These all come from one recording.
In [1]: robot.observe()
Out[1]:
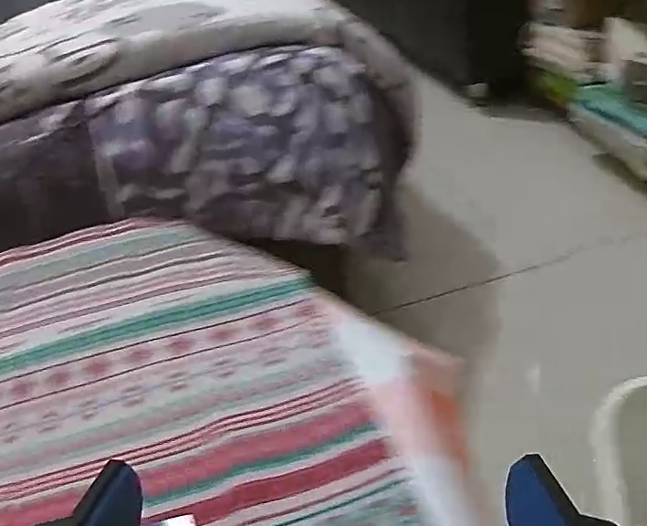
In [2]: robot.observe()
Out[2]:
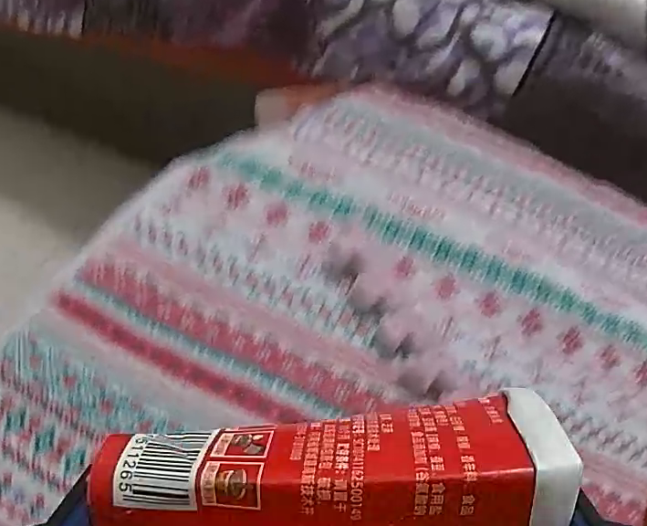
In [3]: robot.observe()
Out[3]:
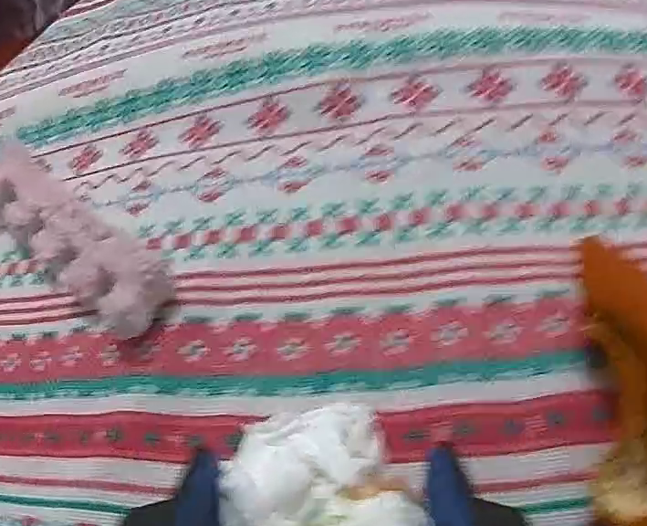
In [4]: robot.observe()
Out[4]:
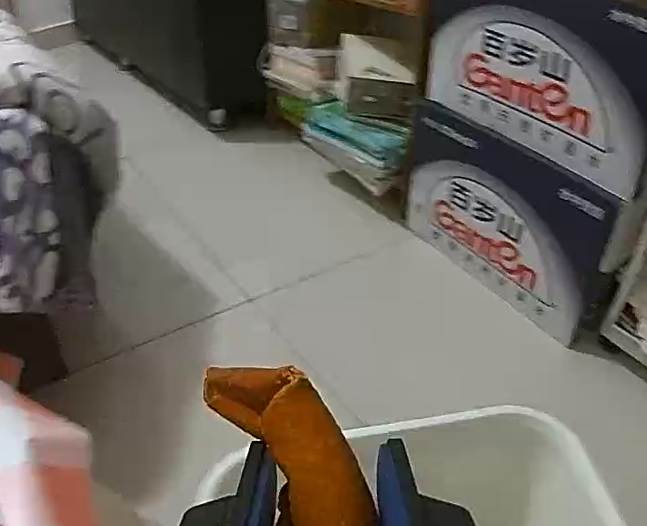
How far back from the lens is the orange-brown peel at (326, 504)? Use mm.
101
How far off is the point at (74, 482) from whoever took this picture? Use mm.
298
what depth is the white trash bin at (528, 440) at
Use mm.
323
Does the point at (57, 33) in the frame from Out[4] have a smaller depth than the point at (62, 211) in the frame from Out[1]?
no
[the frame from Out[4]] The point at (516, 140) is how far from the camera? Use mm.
722
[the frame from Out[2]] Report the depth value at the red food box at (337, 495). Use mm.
87
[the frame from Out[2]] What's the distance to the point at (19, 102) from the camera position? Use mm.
813
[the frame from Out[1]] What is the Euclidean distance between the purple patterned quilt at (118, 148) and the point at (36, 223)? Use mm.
109
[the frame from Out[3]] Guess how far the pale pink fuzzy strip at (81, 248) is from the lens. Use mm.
181
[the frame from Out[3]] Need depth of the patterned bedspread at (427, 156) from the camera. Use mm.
186
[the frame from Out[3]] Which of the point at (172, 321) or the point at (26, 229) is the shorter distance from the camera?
point at (172, 321)
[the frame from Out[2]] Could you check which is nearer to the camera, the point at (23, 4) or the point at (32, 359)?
point at (32, 359)
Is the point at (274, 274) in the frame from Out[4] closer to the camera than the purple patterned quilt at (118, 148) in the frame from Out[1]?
no
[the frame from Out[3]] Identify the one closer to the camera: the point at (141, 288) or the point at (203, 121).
point at (141, 288)
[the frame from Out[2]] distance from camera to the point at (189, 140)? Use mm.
704
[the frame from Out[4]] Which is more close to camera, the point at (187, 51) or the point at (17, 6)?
point at (187, 51)
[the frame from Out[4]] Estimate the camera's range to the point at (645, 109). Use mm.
553
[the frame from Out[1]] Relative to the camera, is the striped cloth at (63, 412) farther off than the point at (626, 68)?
no
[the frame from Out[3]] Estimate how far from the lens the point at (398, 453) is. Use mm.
131
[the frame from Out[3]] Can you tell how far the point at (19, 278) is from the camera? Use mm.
195
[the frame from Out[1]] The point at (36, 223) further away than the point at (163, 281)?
yes
